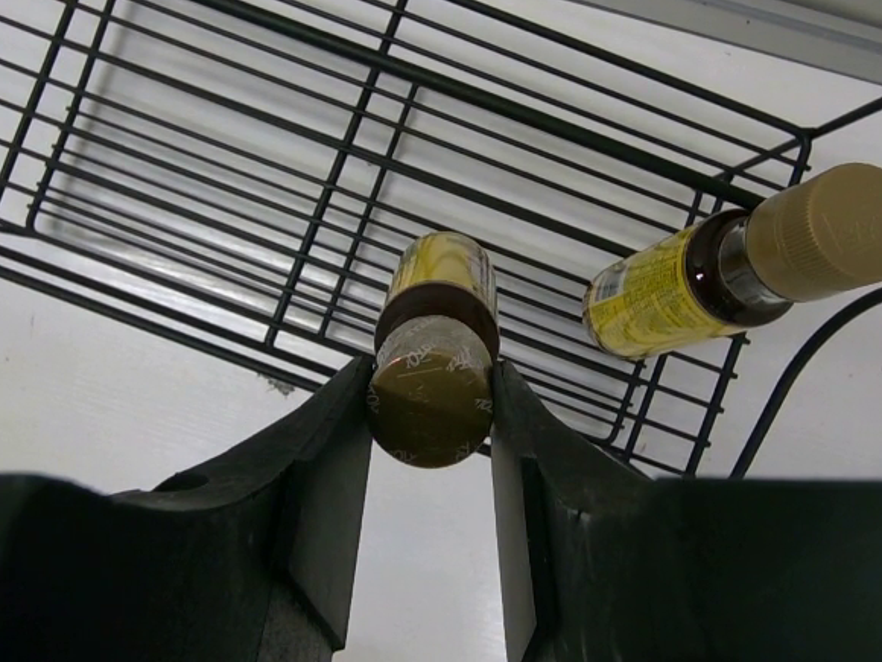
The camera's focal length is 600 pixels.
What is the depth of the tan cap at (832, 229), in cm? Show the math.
Actual size ≈ 2.7 cm
Endpoints: (815, 177), (852, 288)
Apparent size = sqrt((852 - 815)^2 + (288 - 177)^2) = 117 px
Depth = focal length * actual size / apparent size = 600 * 2.7 / 117 = 13.8 cm
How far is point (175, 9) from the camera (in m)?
0.417
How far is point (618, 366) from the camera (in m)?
0.421
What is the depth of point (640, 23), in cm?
42.8
